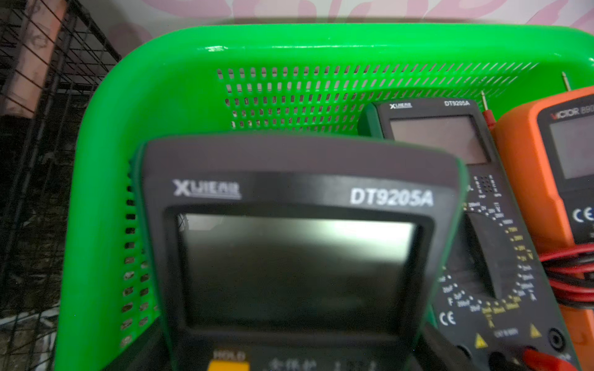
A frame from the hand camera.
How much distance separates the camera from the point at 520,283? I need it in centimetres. 11.4
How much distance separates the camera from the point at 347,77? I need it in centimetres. 15.3
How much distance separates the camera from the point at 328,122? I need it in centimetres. 19.6
